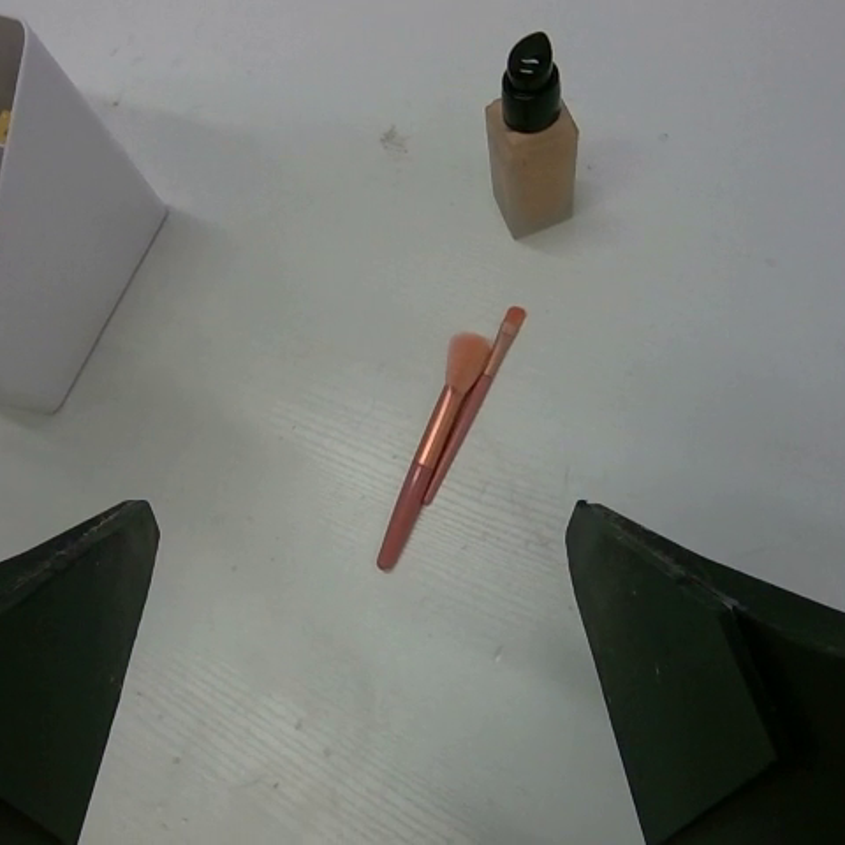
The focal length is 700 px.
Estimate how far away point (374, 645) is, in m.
0.306
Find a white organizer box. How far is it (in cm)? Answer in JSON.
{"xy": [78, 215], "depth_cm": 34.0}
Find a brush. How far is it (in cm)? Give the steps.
Pixel: (470, 351)
Edge pixels: (397, 562), (474, 335)
Size in pixels = √((474 - 397)² + (562 - 335)²) = 240 px
Physical size ≈ 11.1 cm
Depth = focal length · physical size / size in pixels = 700 · 11.1 / 240 = 32.4 cm
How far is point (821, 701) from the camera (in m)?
0.065
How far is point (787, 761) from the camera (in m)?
0.070
